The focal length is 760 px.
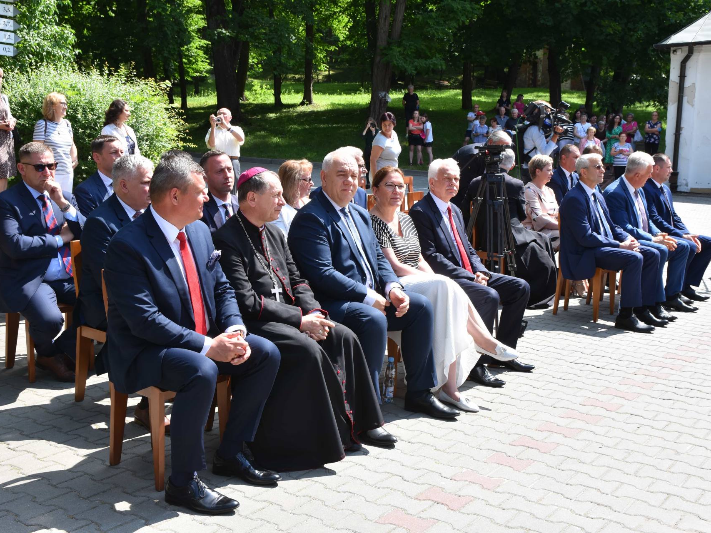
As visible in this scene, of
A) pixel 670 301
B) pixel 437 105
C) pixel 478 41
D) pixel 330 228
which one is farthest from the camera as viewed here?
pixel 437 105

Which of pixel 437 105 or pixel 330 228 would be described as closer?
pixel 330 228

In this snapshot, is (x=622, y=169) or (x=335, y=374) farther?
(x=622, y=169)

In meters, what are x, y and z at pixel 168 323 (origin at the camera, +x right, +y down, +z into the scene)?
(-0.90, 0.28, 3.67)

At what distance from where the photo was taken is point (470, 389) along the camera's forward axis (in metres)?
5.50

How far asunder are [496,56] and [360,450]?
970 inches

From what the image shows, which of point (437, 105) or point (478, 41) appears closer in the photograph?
point (478, 41)

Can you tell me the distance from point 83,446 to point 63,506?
75cm

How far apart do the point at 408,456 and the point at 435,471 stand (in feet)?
0.79

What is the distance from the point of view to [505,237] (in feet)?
23.8

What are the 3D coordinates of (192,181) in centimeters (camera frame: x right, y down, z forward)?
(-81, -42, 377)

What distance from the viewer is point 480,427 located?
4756mm

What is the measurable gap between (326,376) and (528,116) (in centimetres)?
727

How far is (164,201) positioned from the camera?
3.78 metres

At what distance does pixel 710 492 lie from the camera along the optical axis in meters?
3.90

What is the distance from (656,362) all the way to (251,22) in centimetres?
1996

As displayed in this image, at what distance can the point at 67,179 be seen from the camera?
9.05m

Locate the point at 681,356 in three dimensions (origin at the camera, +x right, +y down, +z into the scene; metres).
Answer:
(2.73, 0.75, 6.35)

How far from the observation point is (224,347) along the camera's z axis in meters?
3.73

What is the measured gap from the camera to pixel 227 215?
222 inches

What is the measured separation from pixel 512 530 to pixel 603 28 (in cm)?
2491

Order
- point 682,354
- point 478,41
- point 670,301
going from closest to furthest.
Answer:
1. point 682,354
2. point 670,301
3. point 478,41

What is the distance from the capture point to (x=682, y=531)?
3485 millimetres
